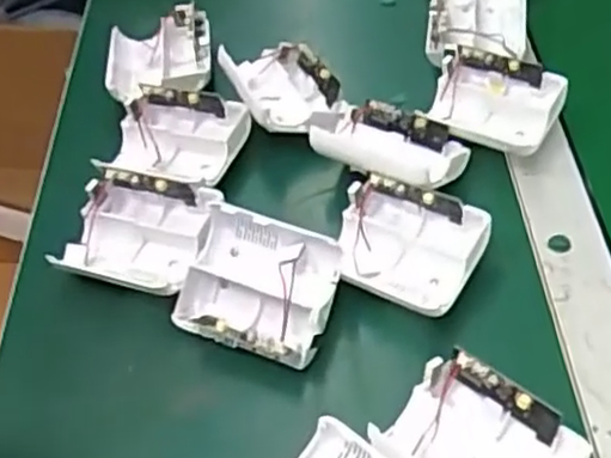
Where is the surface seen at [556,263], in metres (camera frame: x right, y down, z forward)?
(0.143, 0.020, 0.432)

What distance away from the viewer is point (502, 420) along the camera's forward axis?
375 mm

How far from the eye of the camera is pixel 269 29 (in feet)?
2.06

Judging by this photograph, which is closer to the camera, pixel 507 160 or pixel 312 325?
pixel 312 325

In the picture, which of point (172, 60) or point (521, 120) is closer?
point (521, 120)

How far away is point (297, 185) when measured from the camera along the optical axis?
1.607 feet

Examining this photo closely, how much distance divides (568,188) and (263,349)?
202 millimetres

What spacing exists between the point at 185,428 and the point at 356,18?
344 millimetres

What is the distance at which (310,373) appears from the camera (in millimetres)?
427

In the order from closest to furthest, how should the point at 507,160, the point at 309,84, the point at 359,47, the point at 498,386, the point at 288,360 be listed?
the point at 498,386 → the point at 288,360 → the point at 507,160 → the point at 309,84 → the point at 359,47

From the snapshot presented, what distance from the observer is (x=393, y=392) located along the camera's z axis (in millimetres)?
416

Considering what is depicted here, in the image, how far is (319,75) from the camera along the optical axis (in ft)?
1.71

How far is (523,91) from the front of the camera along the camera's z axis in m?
0.49

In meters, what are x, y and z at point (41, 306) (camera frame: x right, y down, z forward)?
(-0.139, 0.040, 0.447)

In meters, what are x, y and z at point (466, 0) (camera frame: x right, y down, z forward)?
(0.121, -0.172, 0.562)

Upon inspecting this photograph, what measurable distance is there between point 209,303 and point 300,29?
278 millimetres

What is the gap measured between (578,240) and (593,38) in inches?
7.56

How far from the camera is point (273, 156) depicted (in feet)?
1.61

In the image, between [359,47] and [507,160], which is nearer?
[507,160]

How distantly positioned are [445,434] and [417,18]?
0.34 meters

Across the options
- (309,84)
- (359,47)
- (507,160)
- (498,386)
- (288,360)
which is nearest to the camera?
(498,386)

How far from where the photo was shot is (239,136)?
0.49 m

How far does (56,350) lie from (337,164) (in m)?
0.18
